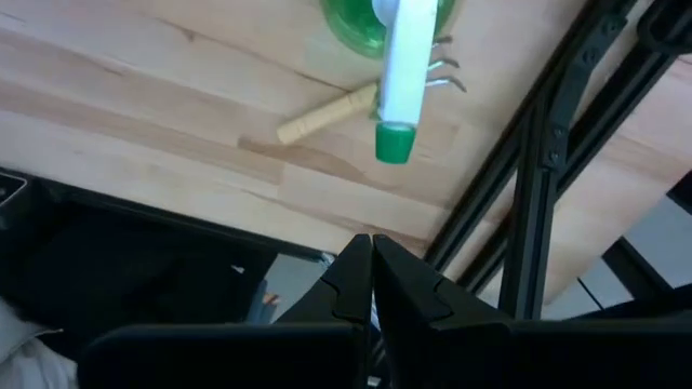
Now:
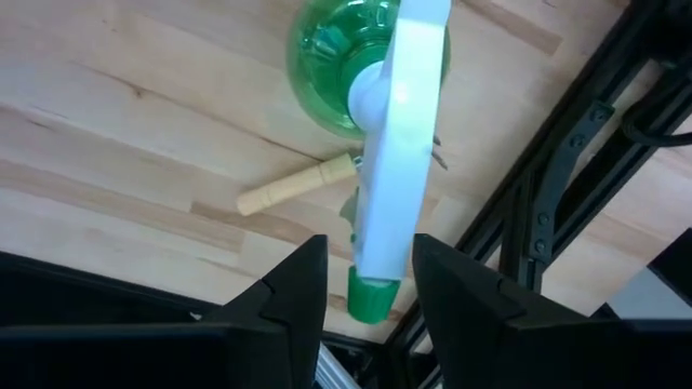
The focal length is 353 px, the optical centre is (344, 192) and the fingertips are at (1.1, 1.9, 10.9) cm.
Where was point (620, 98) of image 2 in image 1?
[633, 9]
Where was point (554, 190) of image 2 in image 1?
[567, 105]
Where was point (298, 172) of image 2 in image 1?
[331, 103]
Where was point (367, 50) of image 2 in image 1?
out of view
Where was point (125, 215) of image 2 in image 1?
[182, 152]
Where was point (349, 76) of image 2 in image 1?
out of view
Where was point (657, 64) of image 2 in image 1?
out of view
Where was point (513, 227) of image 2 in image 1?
[528, 145]
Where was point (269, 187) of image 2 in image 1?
[305, 117]
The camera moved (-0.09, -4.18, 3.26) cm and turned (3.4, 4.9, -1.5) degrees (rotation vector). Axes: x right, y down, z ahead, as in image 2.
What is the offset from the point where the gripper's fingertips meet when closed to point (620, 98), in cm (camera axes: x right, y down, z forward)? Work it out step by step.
In image 1: (633, 9)
Lens distortion: small
Corrected for the turn = (633, 9) rotated by (-3.4, -4.9, 1.5) degrees = (583, 52)
Shift in y = 52 - 98 = -46 px
Pixels from centre = 52 - 192 = -140 px
Depth = (focal length × move down - pixels from centre × move ahead) / shift = (353 × (-4.18) - (-140) × 3.26) / (-46) = (-1475.54 - (-456.4)) / (-46) = -1019.14 / (-46) = 22.2 cm
Right of the camera ≈ 17.6 cm
Down from the camera ≈ -6.0 cm
From the fingertips = (right, down, depth) - fingertips = (17.6, -6.0, 22.2) - (1.1, 1.9, 10.9) = (16.5, -7.9, 11.3) cm
Would closing now pinch that exact spot? no
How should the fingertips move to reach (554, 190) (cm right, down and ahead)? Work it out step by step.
In image 1: (567, 105)
Lens distortion: small
Corrected for the turn = (567, 105) rotated by (-3.4, -4.9, 1.5) degrees = (526, 136)
Shift in y = 136 - 190 = -54 px
Pixels from centre = 136 - 192 = -56 px
Depth = (focal length × move down - pixels from centre × move ahead) / shift = (353 × (-4.18) - (-56) × 3.26) / (-54) = (-1475.54 - (-182.56)) / (-54) = -1292.98 / (-54) = 23.9 cm
Right of the camera ≈ 14.4 cm
Down from the camera ≈ -0.1 cm
From the fingertips = (right, down, depth) - fingertips = (14.4, -0.1, 23.9) - (1.1, 1.9, 10.9) = (13.3, -2.0, 13.0) cm
Would closing now pinch that exact spot? no
